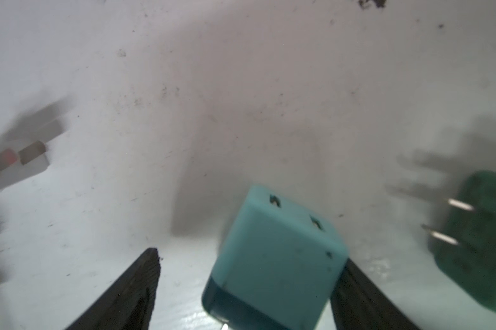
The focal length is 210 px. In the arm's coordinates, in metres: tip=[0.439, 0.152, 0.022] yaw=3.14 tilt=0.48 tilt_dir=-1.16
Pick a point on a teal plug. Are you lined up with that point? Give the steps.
Teal plug: pixel (278, 255)
Spot straight below the gripper: (240, 258)
Gap right in the image ≈ 0.017 m
Gap up in the image ≈ 0.012 m
Image right, in the arm's axes = (cos(yaw), sin(yaw)) = (cos(3.14), sin(3.14)) = (-1.000, 0.002)
Image up, in the arm's axes = (-sin(yaw), cos(yaw)) = (-0.002, -1.000)
Move = gap right * image right + gap up * image up = 0.017 * (-1.000, 0.002) + 0.012 * (-0.002, -1.000) = (-0.017, -0.012) m
New position = tip + move = (0.439, 0.152) + (-0.017, -0.012) = (0.422, 0.140) m
Length of the move = sqrt((-0.017)^2 + (-0.012)^2) = 0.021 m
Lined up (within 0.02 m)? 0.021 >= 0.02, so no
